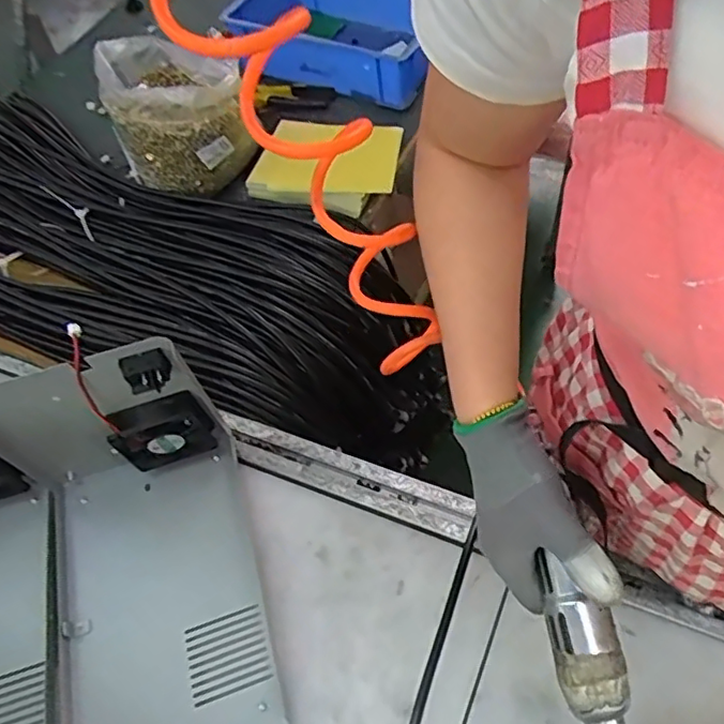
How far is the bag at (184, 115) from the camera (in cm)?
79.3
